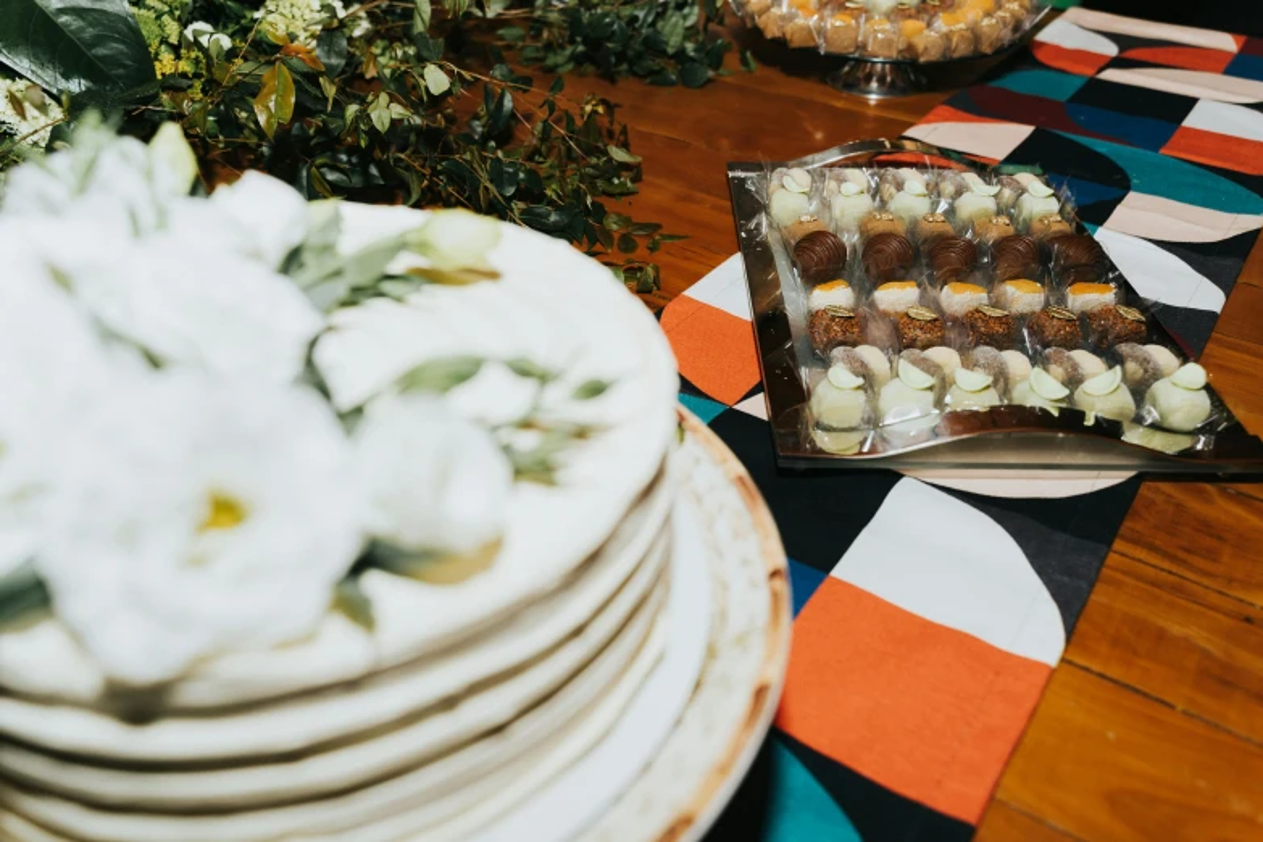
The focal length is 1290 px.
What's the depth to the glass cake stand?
about 43.5in
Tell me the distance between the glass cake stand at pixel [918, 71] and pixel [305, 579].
about 35.6in
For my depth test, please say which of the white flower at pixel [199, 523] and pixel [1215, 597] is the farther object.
pixel [1215, 597]
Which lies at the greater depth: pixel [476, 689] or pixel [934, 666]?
pixel [934, 666]
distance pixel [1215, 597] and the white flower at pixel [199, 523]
about 17.8in
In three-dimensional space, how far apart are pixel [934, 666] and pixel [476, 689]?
about 9.5in
